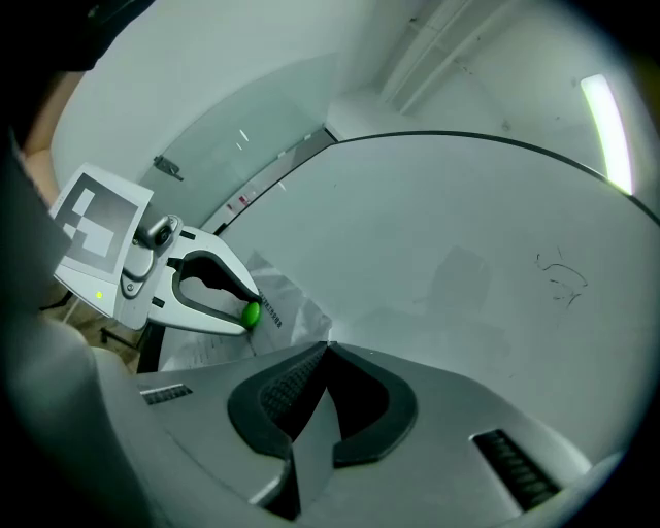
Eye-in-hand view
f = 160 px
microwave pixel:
microwave not found
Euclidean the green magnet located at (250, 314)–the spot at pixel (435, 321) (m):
0.169
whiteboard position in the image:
(464, 227)
